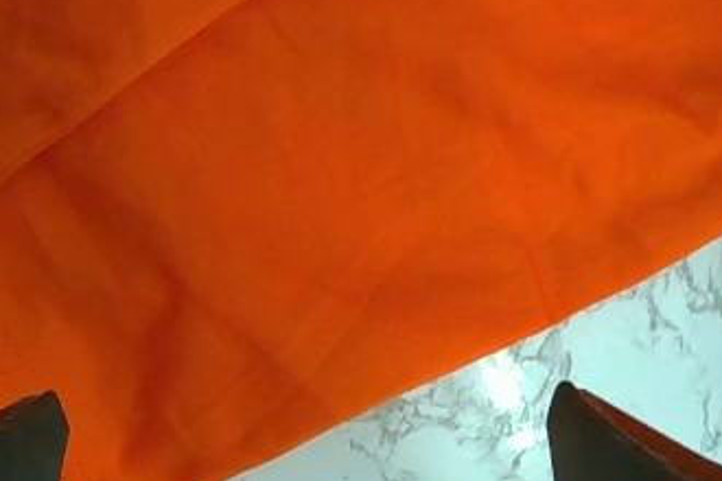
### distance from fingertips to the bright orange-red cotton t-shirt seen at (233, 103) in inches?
4.9 in

